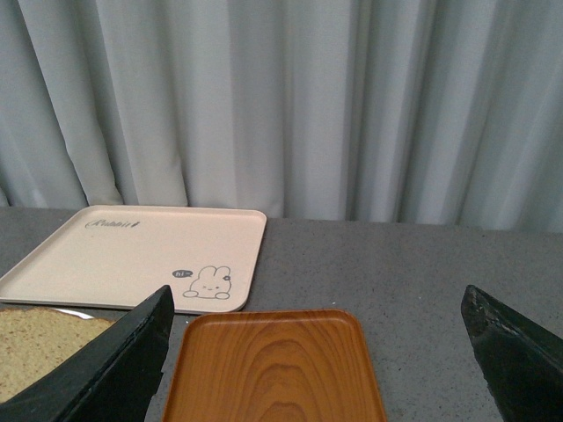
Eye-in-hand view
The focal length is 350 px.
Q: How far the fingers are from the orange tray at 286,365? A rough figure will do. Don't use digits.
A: thirty-four centimetres
